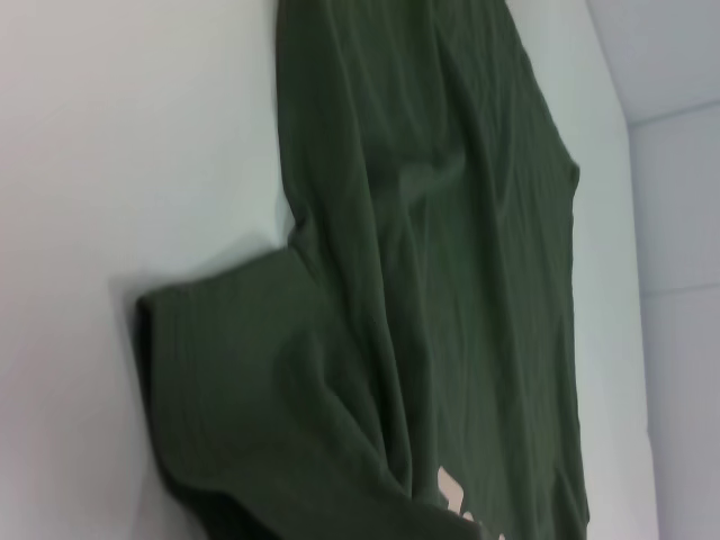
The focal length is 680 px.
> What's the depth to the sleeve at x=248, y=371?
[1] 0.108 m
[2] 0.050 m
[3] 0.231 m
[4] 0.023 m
[3] 0.231 m
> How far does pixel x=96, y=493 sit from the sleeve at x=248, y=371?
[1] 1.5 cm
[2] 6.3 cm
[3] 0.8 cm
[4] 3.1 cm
[2] 6.3 cm
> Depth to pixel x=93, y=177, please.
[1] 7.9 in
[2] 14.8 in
[1] 7.9 in
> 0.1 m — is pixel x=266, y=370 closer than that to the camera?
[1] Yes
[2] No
[2] No
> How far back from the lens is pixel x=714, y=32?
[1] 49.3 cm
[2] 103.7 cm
[2] 103.7 cm
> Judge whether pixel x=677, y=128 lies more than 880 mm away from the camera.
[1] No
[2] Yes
[2] Yes
